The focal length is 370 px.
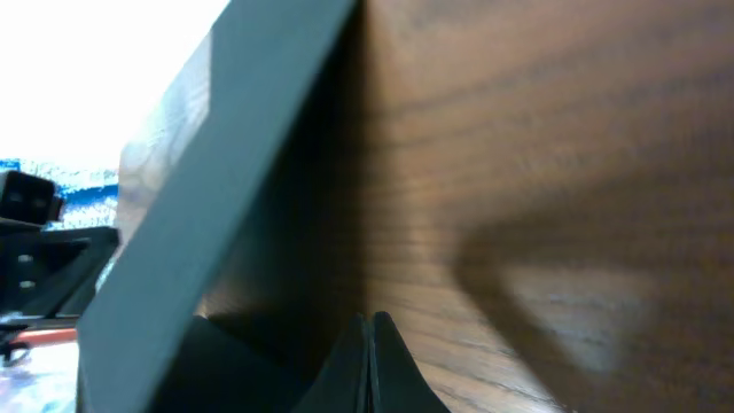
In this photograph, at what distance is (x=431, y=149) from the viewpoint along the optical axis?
4.69 inches

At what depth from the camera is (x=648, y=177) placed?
0.074m

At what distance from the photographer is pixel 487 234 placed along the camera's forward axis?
0.335 ft

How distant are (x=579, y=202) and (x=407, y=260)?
0.186ft

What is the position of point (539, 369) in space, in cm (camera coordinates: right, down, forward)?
(4.3, 4.0, 8.9)

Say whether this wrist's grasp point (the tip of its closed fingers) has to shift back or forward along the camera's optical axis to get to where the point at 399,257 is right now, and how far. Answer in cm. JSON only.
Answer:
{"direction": "forward", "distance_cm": 3.3}

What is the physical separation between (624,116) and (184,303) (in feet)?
0.395

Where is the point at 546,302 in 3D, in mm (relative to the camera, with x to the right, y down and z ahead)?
(44, 23, 89)

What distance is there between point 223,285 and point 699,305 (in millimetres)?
256

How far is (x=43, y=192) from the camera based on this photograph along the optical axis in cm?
32.6

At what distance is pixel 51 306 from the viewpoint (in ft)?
0.897

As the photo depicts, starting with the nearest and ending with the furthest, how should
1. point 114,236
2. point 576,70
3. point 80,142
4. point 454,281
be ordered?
point 576,70 → point 454,281 → point 114,236 → point 80,142

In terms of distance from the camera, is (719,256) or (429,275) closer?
(719,256)

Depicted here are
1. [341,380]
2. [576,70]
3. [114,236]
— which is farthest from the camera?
[114,236]

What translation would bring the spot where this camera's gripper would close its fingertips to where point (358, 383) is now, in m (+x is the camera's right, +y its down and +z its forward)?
(-0.001, -0.004, -0.031)

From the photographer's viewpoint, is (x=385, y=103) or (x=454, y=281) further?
(x=385, y=103)

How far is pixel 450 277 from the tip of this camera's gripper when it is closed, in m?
0.033

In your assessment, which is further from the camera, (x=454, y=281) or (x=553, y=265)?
(x=454, y=281)

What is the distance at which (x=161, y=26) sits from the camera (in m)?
0.383

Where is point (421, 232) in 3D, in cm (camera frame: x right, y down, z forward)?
(1.9, 0.9, 12.1)

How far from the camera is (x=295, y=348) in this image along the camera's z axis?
18.0 cm

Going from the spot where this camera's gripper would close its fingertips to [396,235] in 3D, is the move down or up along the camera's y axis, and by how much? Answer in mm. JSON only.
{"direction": "up", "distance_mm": 24}

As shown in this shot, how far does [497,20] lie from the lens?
10.3cm

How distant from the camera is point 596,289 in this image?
0.264 ft

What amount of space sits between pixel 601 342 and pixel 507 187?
41mm

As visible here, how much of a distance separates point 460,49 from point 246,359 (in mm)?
185

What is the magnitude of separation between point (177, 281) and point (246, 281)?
4.40 inches
